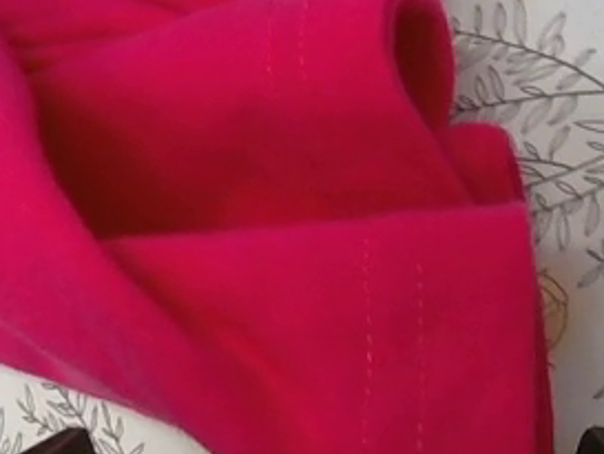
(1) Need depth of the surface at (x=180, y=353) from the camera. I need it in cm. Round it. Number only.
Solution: 13
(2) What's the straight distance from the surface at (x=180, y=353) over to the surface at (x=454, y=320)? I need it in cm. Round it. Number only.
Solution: 4
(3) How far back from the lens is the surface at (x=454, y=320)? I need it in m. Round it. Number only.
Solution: 0.12
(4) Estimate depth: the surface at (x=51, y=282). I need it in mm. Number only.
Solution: 146
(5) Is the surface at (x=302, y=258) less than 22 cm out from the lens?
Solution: Yes
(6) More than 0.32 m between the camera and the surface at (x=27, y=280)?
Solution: No
